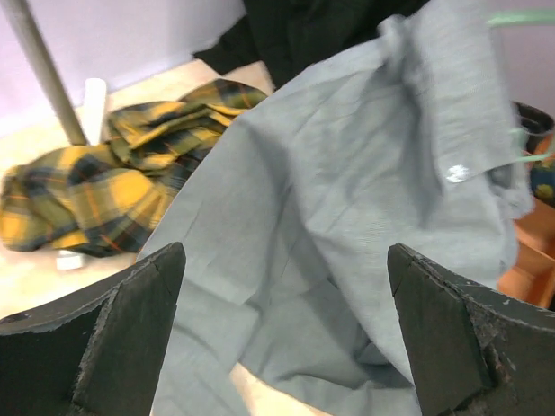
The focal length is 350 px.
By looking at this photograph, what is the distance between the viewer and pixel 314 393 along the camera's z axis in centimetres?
37.4

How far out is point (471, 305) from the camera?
82 millimetres

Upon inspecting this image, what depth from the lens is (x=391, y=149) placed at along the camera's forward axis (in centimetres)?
22.5

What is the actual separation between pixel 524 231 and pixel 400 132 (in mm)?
422

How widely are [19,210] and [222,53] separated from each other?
47.6 cm

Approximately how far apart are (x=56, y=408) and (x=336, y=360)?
34.3 centimetres

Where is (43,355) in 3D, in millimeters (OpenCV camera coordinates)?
(-43, 27, 65)

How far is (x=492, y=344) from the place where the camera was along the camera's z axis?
7.3 centimetres

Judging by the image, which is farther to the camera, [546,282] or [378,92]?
[546,282]

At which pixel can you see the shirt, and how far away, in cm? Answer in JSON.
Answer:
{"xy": [352, 216], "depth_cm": 23.5}

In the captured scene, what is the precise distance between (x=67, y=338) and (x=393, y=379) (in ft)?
1.184

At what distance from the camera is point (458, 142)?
0.649 ft

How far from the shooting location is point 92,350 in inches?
3.18

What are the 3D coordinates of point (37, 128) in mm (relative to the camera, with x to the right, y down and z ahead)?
(-408, -136, 600)

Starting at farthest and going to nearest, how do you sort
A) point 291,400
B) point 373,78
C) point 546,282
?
point 546,282 > point 291,400 > point 373,78

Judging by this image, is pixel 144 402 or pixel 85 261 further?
pixel 85 261

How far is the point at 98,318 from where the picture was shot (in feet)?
0.275

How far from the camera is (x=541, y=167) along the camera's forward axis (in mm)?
493
